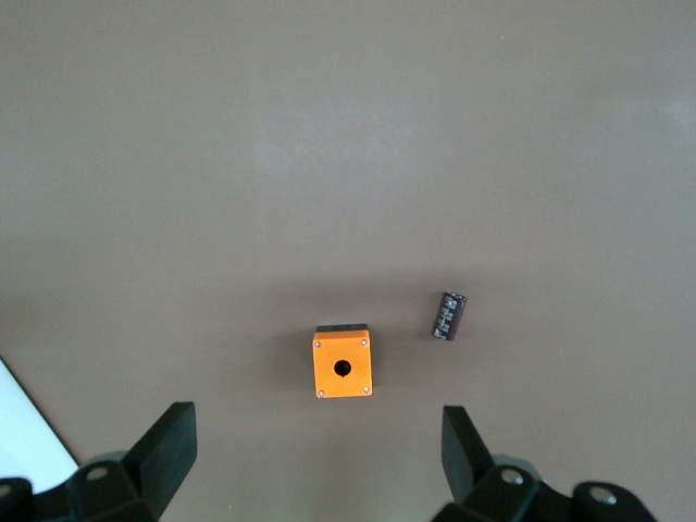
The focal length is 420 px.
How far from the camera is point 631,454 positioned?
2.024ft

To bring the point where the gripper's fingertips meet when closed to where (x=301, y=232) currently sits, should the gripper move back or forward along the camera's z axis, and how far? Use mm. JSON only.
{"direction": "forward", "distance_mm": 405}

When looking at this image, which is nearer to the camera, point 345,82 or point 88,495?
point 88,495

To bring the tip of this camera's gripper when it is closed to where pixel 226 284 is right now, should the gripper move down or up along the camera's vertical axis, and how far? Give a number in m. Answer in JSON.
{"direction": "up", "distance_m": 0.030}

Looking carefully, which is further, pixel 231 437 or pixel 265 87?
pixel 231 437

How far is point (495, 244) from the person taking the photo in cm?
57.2

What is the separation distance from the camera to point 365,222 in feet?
1.862

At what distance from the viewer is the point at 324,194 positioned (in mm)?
562

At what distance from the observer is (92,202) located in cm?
56.3

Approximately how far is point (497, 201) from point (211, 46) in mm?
424

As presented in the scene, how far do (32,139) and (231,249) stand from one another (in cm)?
29.7

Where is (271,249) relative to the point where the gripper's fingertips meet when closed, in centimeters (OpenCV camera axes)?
(-9.7, -7.8, 40.9)

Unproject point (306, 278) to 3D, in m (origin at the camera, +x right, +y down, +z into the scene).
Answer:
(-0.061, 0.022, 0.579)

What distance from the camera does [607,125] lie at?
549 millimetres

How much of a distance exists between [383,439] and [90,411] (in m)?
0.428

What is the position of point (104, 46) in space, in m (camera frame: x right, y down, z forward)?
(-0.315, -0.278, 0.534)

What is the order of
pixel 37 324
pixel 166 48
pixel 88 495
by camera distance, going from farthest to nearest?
pixel 37 324 → pixel 166 48 → pixel 88 495

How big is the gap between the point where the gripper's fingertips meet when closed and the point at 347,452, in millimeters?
504

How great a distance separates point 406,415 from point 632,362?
33.2 cm

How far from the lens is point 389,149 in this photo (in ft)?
1.817

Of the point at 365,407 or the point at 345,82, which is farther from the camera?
the point at 365,407

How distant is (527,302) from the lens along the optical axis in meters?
0.584

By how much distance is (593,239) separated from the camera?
0.571m

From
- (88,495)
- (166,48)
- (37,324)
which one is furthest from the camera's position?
(37,324)

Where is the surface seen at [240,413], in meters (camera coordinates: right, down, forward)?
(-0.159, 0.219, 0.608)

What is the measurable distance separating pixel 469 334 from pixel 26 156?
64.6cm

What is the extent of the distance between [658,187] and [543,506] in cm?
61.1
